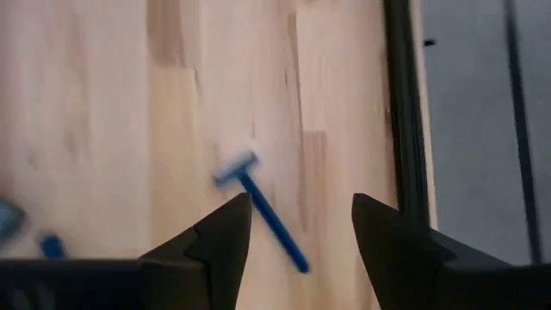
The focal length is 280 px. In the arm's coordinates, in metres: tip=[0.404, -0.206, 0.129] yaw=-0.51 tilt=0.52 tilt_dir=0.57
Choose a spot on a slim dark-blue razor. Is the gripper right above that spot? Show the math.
Slim dark-blue razor: pixel (262, 211)
Spot straight below the gripper: (246, 192)
Gap right in the image: about 0.015 m
Gap up in the image: about -0.016 m
Image right, in the arm's axes = (cos(yaw), sin(yaw)) = (cos(-0.51), sin(-0.51)) = (0.873, -0.488)
Image up, in the arm's axes = (-sin(yaw), cos(yaw)) = (0.488, 0.873)
Move = gap right * image right + gap up * image up = 0.015 * (0.873, -0.488) + (-0.016) * (0.488, 0.873) = (0.005, -0.021) m
Goal = tip + move = (0.404, -0.206) + (0.005, -0.021) = (0.409, -0.227) m
Length of the move = sqrt(0.005^2 + (-0.021)^2) = 0.022 m
Lined up (within 0.02 m)? 0.022 >= 0.02, so no
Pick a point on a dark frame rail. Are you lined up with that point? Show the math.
Dark frame rail: pixel (405, 112)
Spot straight below the gripper: (246, 192)
Gap right in the image: about 0.154 m
Gap up in the image: about 0.078 m
Image right, in the arm's axes = (cos(yaw), sin(yaw)) = (cos(-0.51), sin(-0.51)) = (0.873, -0.488)
Image up, in the arm's axes = (-sin(yaw), cos(yaw)) = (0.488, 0.873)
Move = gap right * image right + gap up * image up = 0.154 * (0.873, -0.488) + 0.078 * (0.488, 0.873) = (0.173, -0.007) m
Goal = tip + move = (0.404, -0.206) + (0.173, -0.007) = (0.577, -0.213) m
Length of the move = sqrt(0.173^2 + (-0.007)^2) = 0.173 m
Lined up (within 0.02 m)? 0.173 >= 0.02, so no
